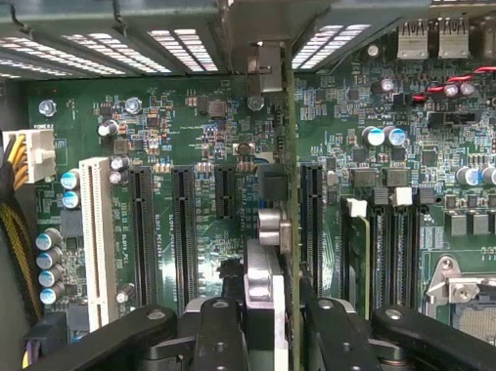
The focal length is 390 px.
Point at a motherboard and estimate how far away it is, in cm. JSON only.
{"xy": [427, 185], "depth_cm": 18.7}
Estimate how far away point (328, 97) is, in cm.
18.5
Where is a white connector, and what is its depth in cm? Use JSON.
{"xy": [40, 139], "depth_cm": 17.4}
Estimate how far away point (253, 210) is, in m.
0.189
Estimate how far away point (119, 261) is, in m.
0.191
